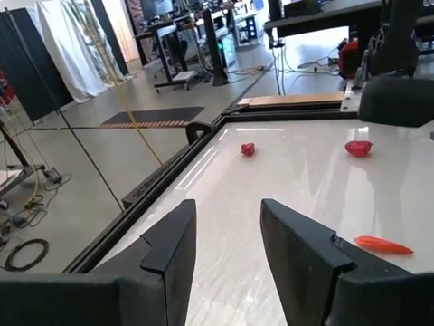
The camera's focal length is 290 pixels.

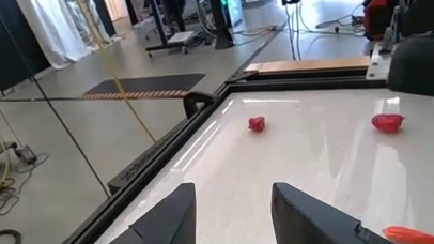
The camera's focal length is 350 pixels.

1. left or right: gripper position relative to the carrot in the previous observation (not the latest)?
left
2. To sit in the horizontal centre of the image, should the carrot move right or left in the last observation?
left
